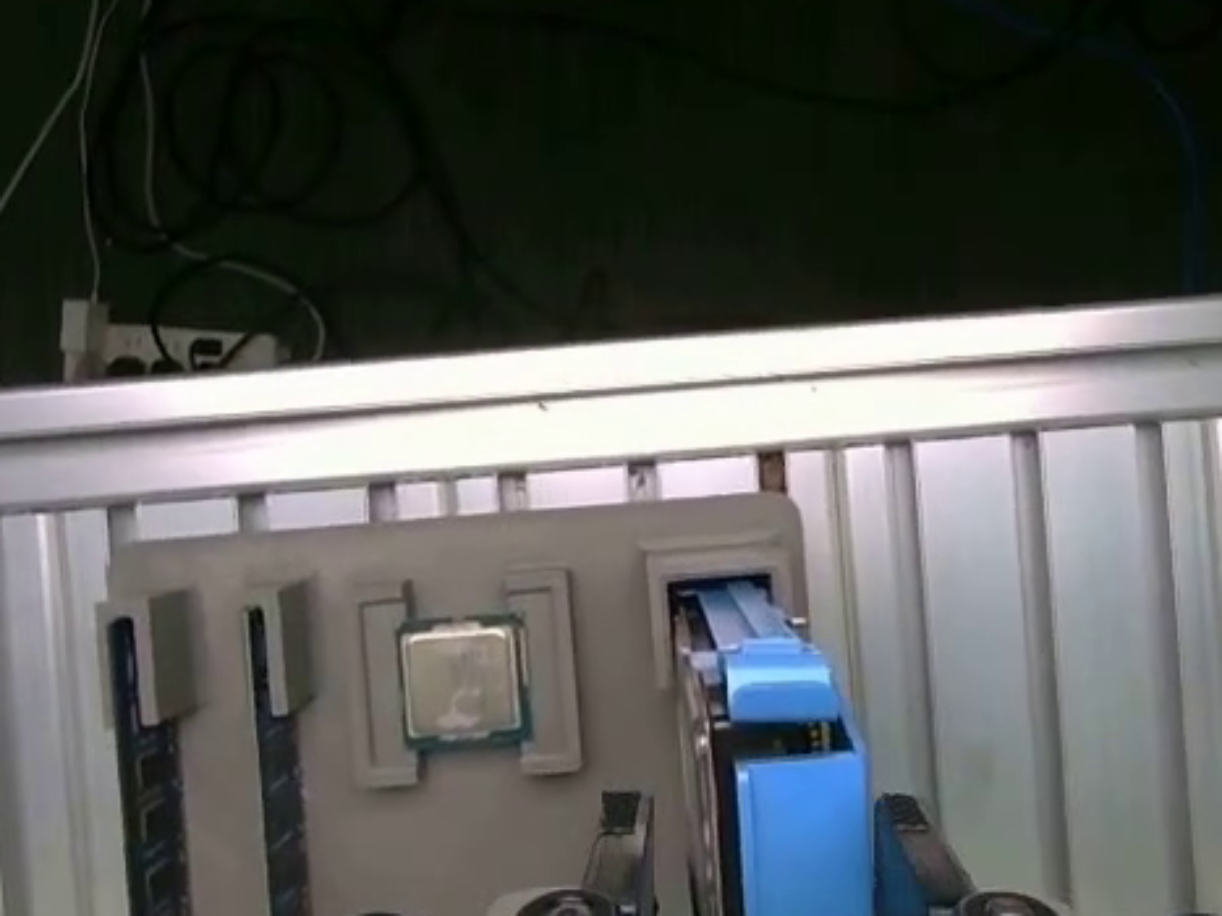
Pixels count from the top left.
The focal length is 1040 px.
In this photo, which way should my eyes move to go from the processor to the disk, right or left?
right

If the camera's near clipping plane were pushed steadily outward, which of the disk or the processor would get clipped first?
the disk

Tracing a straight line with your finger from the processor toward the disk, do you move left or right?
right

